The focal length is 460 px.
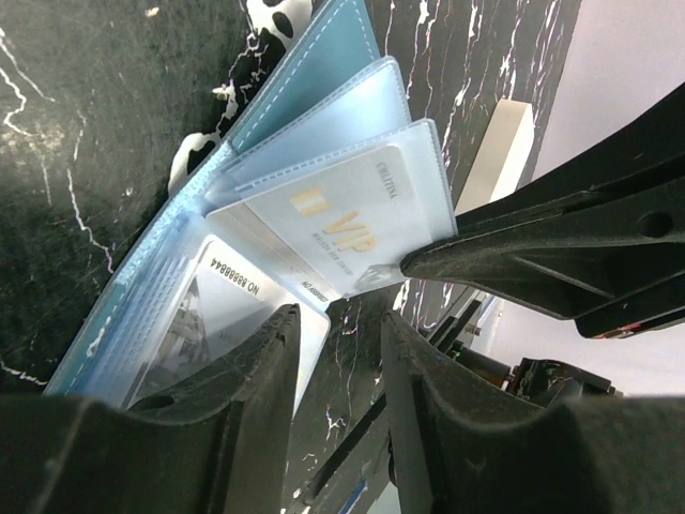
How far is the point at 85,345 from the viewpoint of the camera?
0.106 meters

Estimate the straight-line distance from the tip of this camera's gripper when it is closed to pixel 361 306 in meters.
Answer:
0.101

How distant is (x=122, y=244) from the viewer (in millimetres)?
110

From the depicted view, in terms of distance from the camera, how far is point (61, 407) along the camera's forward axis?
33mm

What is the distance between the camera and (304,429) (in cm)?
23.8

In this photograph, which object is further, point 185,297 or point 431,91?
point 431,91

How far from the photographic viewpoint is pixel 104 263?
0.107 meters

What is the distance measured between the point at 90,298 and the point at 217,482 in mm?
67

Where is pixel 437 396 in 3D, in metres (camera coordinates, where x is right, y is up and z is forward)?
(0.016, -0.023, 0.076)

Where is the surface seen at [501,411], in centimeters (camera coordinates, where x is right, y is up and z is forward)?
(2.3, -2.2, 6.6)

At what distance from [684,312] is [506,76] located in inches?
9.13

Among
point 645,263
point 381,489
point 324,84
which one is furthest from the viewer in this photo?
point 381,489

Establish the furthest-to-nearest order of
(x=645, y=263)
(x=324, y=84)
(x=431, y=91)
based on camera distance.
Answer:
(x=431, y=91) → (x=645, y=263) → (x=324, y=84)

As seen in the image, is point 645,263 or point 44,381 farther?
point 645,263

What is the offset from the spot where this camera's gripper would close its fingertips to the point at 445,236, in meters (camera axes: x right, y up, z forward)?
(0.037, 0.026, 0.013)

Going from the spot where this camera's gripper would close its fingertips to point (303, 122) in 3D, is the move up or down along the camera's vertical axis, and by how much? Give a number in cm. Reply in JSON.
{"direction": "up", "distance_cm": 5.5}

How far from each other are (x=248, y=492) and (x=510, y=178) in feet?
1.104

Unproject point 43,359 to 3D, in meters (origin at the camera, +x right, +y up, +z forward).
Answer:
(-0.066, -0.023, 0.102)

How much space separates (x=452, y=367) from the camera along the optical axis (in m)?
0.094

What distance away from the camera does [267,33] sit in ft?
0.416

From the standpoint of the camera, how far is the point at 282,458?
4.57 inches

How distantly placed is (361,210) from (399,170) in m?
0.019

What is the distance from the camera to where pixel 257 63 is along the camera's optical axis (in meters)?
0.127

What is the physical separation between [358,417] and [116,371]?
0.227 metres

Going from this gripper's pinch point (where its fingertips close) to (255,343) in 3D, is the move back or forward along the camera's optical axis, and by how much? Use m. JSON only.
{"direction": "back", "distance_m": 0.040}

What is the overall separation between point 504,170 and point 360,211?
0.241 m

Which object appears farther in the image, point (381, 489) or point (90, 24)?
point (381, 489)
